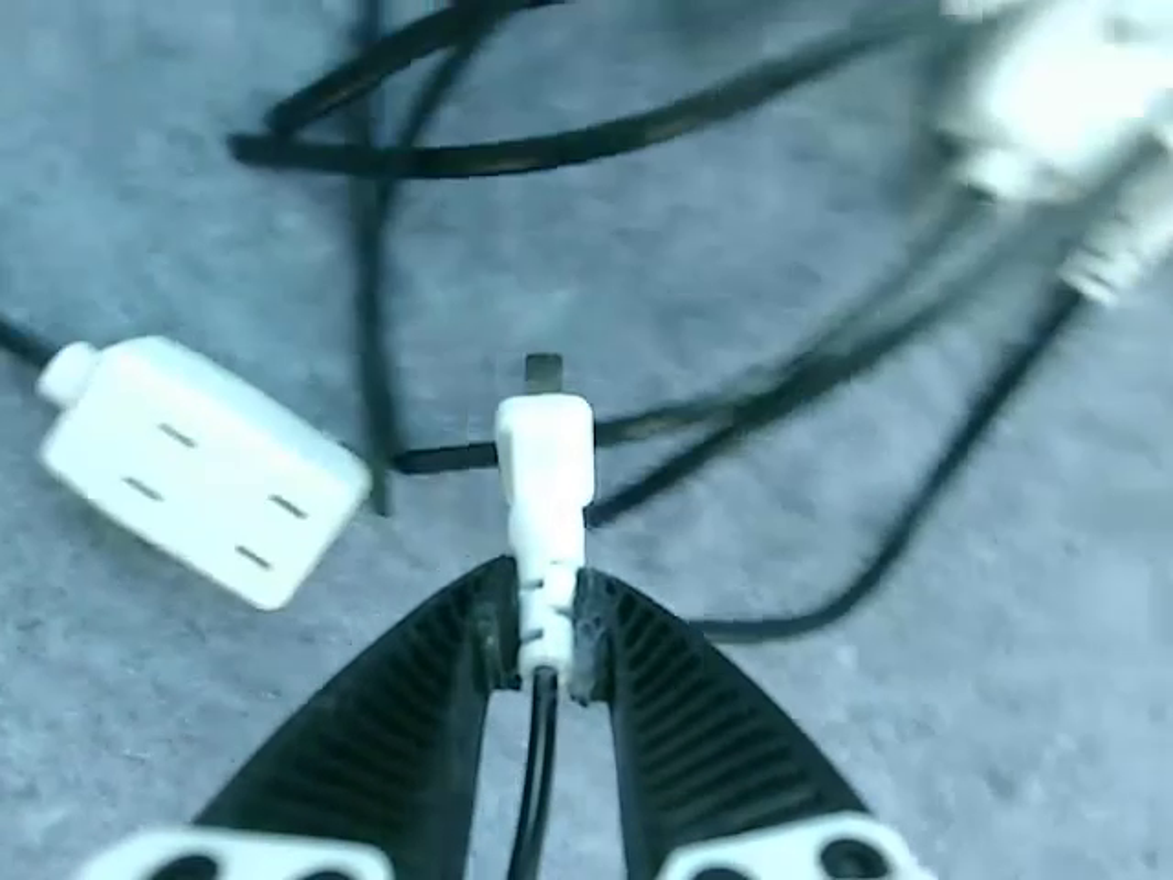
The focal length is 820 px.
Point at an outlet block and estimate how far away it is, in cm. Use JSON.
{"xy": [204, 468], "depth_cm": 14.6}
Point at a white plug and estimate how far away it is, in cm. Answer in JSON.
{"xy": [545, 477], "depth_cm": 12.9}
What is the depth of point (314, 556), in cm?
15.2
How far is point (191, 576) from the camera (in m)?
0.168
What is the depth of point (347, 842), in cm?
7.8
